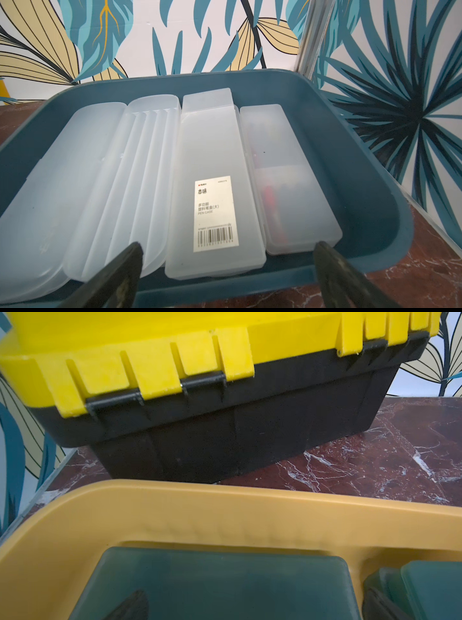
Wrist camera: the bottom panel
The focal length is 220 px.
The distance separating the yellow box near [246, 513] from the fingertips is 8 cm.
